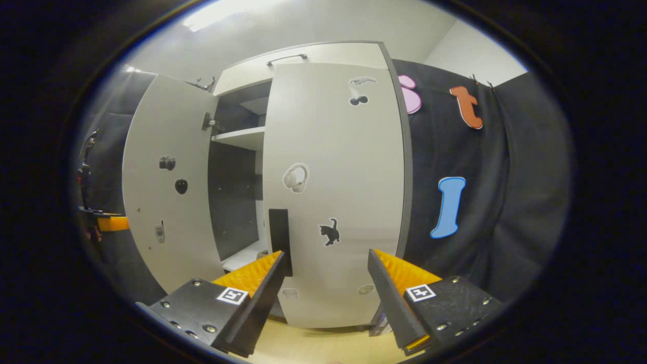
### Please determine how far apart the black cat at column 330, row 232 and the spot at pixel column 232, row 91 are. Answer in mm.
Around 478 millimeters

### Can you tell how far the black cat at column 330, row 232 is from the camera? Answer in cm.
Around 27.7 centimeters

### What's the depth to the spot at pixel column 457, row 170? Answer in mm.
Around 511 millimeters

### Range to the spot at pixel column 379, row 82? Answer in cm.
Around 26.5 centimeters

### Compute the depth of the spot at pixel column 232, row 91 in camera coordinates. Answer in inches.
Around 13.6 inches

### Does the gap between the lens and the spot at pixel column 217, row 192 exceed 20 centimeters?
Yes

